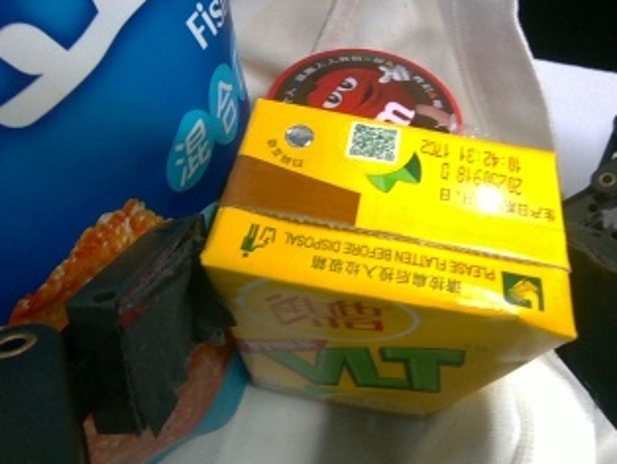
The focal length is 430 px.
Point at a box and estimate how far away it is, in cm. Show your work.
Location: (386, 252)
Endpoints: (210, 234), (568, 299)
Size in pixels = √((568 - 210)² + (299 - 234)²) = 364 px
True size ≈ 5.9 cm
Depth = focal length · true size / size in pixels = 430 · 5.9 / 364 = 7.0 cm
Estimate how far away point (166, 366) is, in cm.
7.0
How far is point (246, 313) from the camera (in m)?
0.079
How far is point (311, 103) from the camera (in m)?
0.135
